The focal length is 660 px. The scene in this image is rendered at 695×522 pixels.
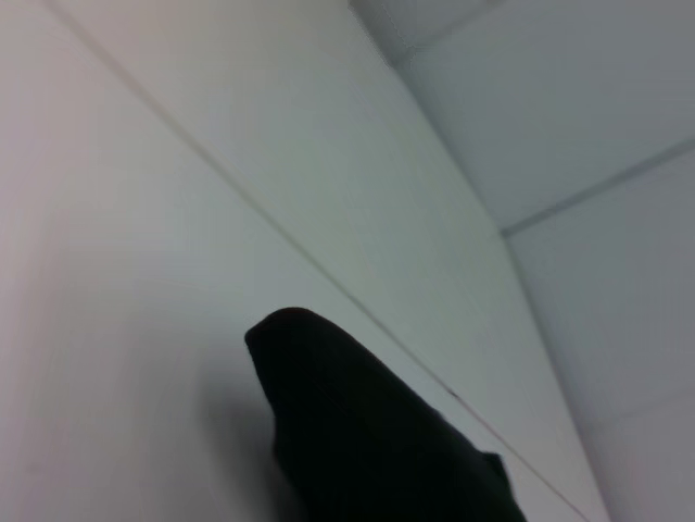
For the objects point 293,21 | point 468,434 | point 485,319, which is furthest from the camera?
point 485,319

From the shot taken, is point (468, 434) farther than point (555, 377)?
No

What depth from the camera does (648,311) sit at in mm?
941

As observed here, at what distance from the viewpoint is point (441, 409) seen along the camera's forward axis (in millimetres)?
466

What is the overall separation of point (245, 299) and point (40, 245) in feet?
0.352

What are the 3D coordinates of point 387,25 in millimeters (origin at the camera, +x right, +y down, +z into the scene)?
(65, -334, 928)

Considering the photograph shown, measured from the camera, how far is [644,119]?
1.031m

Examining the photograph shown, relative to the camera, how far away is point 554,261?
1069 mm

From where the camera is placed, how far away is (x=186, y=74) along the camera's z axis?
348mm

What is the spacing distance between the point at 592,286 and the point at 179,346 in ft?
2.913

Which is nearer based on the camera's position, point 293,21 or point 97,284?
point 97,284

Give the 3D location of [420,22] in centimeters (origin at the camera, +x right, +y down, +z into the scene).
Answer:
(11.3, -34.0, 93.2)

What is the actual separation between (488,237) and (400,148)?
34.1 centimetres

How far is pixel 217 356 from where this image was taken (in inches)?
10.14

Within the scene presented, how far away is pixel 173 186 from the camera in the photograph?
0.286 meters

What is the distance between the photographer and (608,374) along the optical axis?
93.3 cm

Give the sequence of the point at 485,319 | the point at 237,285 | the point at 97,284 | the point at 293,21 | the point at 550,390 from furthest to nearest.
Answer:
the point at 550,390
the point at 485,319
the point at 293,21
the point at 237,285
the point at 97,284

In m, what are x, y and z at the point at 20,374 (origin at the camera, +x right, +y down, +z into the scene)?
(-0.084, 0.029, 0.175)

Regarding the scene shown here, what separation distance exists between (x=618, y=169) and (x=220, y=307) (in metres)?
0.969

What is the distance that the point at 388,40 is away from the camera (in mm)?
945

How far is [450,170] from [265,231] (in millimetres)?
697

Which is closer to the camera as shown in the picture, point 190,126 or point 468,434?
point 190,126

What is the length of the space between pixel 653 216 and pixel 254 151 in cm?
81.3
